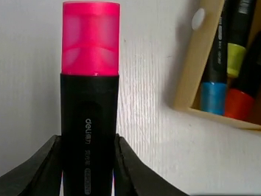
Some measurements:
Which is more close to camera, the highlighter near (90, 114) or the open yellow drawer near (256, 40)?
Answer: highlighter
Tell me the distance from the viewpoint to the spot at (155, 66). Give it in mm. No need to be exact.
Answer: 324
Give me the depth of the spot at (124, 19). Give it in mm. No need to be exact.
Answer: 322
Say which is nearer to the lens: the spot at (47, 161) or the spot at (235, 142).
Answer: spot at (47, 161)
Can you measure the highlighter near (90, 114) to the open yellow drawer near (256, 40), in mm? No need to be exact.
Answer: 260
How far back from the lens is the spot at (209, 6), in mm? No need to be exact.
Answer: 297
